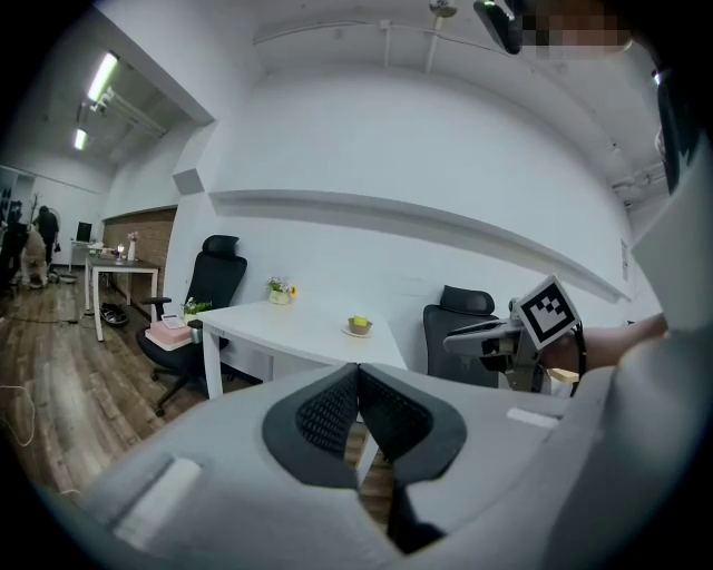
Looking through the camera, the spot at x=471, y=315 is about 87.3 cm away.
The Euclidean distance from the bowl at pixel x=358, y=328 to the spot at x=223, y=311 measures 62.2 cm.
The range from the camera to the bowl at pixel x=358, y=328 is 71.6 cm.
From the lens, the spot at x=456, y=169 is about 84.9 cm away.
